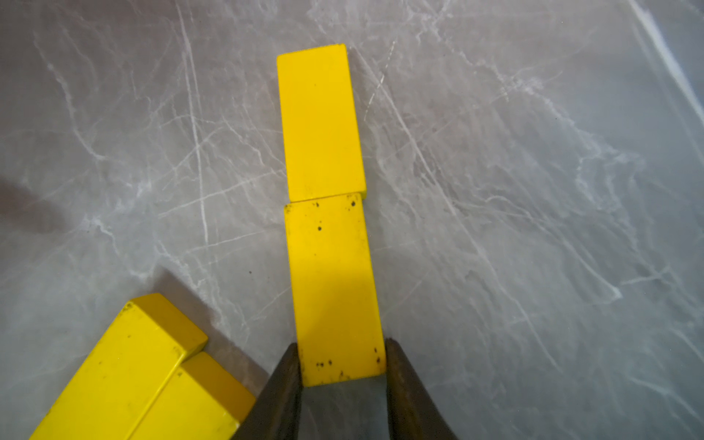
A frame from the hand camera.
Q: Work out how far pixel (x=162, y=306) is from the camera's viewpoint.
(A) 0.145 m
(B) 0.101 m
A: (B)
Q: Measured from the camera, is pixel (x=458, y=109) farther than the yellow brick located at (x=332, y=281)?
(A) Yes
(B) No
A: (A)
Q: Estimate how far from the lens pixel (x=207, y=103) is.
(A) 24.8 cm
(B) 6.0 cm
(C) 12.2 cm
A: (C)
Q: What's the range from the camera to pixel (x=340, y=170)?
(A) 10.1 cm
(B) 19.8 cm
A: (A)
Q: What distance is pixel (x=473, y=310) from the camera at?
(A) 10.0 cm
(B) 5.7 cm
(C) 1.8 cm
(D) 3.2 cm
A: (A)
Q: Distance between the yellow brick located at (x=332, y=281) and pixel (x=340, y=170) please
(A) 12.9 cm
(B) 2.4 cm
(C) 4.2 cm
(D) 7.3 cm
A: (C)
